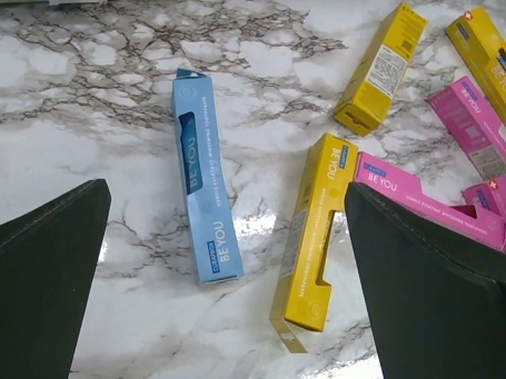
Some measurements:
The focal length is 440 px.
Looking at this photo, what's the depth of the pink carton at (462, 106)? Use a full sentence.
The estimated depth of the pink carton at (462, 106) from the camera is 45.4 centimetres.
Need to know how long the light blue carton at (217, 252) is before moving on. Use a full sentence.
The physical length of the light blue carton at (217, 252) comes to roughly 16.7 centimetres.
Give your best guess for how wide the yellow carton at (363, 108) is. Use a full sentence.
A grasp on the yellow carton at (363, 108) requires a jaw opening of about 4.4 centimetres.
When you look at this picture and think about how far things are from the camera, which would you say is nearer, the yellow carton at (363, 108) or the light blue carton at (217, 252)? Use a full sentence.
Looking at the yellow carton at (363, 108) and the light blue carton at (217, 252), what sits nearer the lens is the light blue carton.
